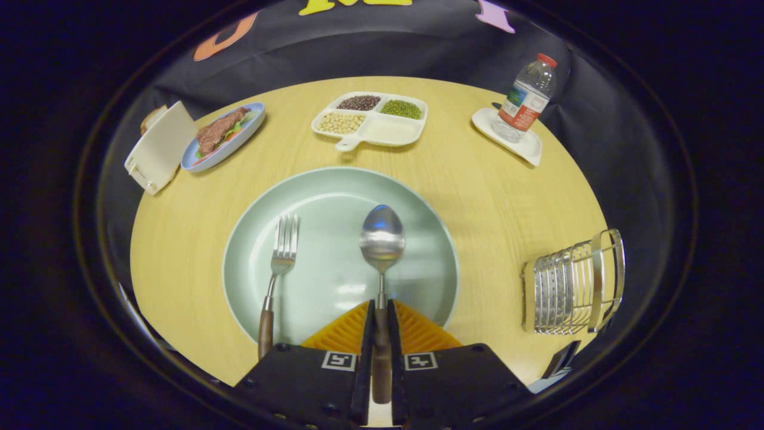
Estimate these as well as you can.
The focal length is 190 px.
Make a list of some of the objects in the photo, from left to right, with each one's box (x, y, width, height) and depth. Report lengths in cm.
light green plate: [223, 167, 236, 177]; 15.5 cm
metal fork: [258, 214, 42, 146]; 15.5 cm
white divided tray: [311, 91, 117, 61]; 23.9 cm
white divided tray: [472, 108, 70, 58]; 26.3 cm

